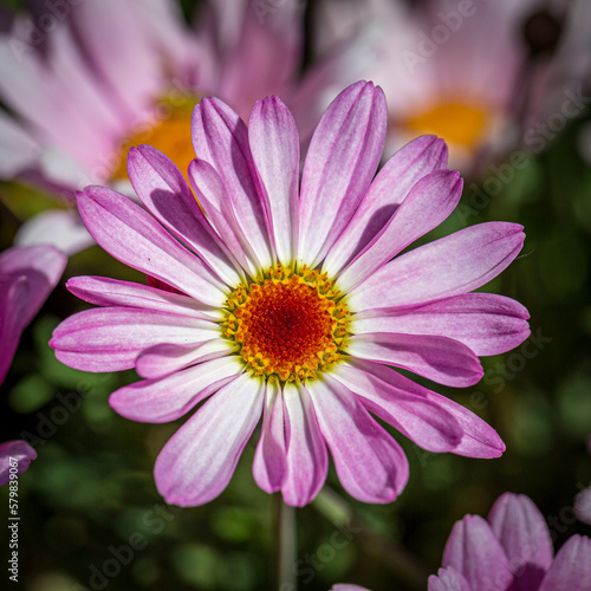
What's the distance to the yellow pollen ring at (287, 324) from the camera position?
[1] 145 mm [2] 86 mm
1
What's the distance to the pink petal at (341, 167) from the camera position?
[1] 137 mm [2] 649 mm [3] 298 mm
1
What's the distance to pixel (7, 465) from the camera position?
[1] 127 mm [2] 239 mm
1
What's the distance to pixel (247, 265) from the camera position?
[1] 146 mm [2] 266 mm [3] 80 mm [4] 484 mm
1
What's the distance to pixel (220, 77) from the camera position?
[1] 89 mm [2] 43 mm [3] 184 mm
3
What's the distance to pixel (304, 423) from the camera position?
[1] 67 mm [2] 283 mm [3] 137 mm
3
